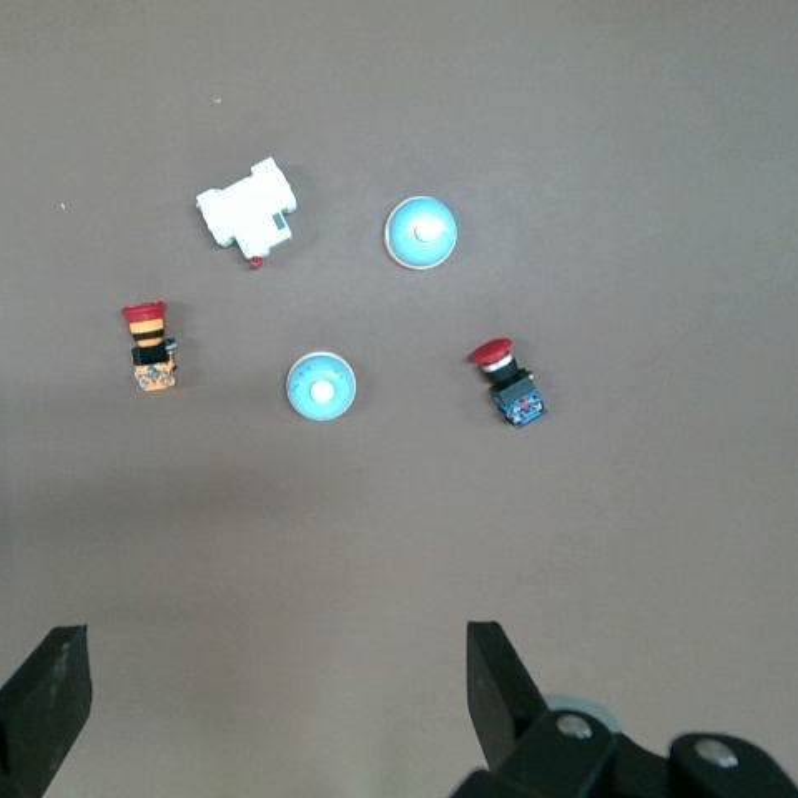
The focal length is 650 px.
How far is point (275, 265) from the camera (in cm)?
58.5
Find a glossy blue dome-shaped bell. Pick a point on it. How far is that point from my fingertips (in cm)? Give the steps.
Where the fingertips would meet: pixel (277, 635), depth ≈ 16.4 cm
Glossy blue dome-shaped bell: pixel (421, 225), depth ≈ 54.6 cm
Ahead = object depth - fingertip depth = 54.6 - 16.4 = 38.2 cm
Right of the fingertips ≈ 9.7 cm
Down from the fingertips ≈ -21.0 cm
Distance = √(ahead² + right² + down²) = √(38.2² + 9.7² + (-21.0)²) = 44.7 cm
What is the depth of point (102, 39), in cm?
55.1
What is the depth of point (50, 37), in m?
0.550
